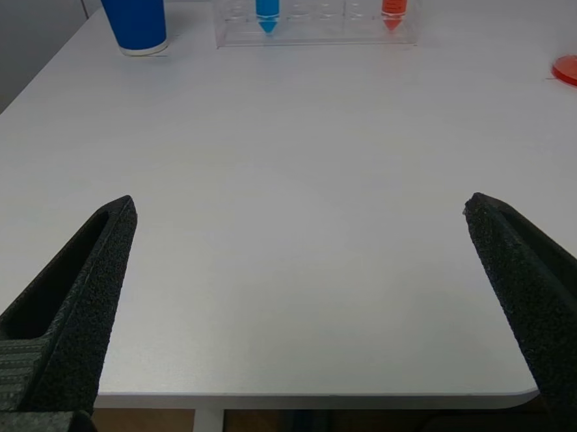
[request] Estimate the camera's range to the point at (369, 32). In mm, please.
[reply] 509 millimeters, roughly.
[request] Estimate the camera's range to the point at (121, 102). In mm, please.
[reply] 424 millimeters, roughly.
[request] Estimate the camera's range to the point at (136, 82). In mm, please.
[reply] 453 millimeters, roughly.
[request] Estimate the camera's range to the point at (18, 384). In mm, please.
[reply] 64 millimeters, roughly.
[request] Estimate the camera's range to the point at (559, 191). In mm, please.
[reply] 329 millimeters, roughly.
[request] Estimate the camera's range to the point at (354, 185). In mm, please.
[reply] 333 millimeters, roughly.
